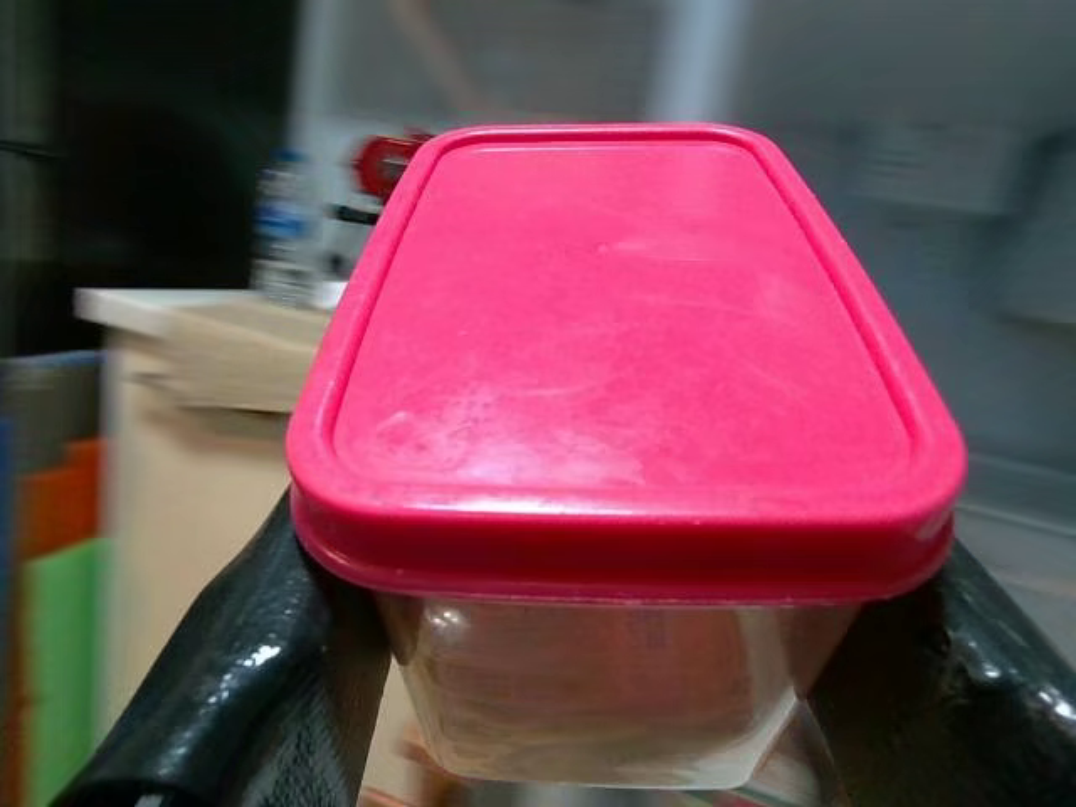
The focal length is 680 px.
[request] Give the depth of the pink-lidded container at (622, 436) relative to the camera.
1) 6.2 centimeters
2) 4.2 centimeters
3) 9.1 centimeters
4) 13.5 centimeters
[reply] 1
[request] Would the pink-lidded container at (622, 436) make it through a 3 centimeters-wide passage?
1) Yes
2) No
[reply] 2
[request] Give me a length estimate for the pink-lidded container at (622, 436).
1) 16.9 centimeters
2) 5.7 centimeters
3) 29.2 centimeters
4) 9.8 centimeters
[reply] 4
